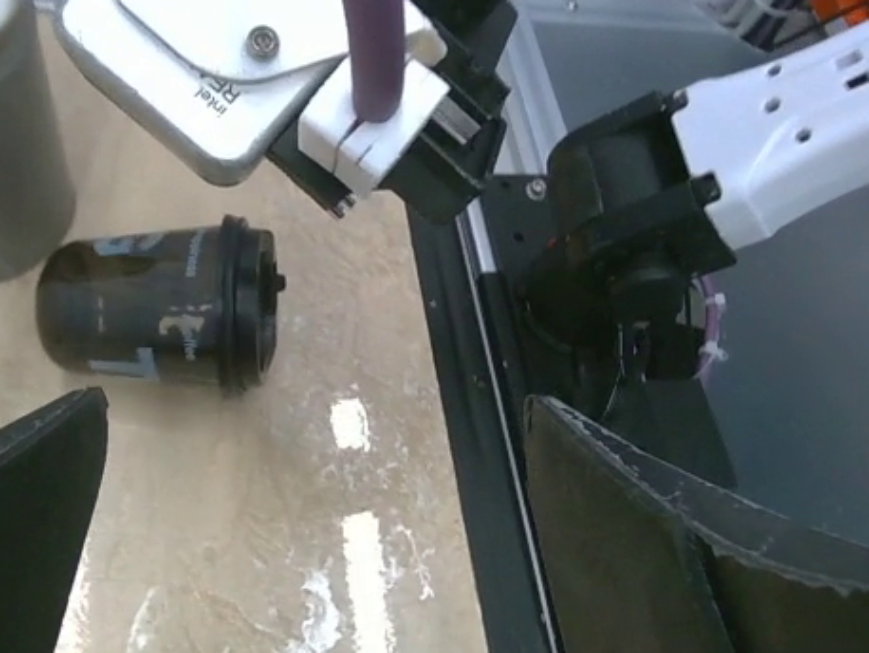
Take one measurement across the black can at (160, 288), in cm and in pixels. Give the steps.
Physical span ~ 7.1 cm
Edges: (148, 381), (168, 232)
Apparent span = sqrt((168 - 148)**2 + (381 - 232)**2) = 150 px
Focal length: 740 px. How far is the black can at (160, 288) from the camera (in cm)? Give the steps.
Distance = focal length * physical span / apparent span = 740 * 7.1 / 150 = 35.0 cm
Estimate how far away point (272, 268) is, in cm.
36.4
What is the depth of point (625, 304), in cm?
34.0
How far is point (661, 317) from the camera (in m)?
0.348
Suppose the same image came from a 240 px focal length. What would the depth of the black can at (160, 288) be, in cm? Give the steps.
Distance = focal length * physical span / apparent span = 240 * 7.1 / 150 = 11.4 cm
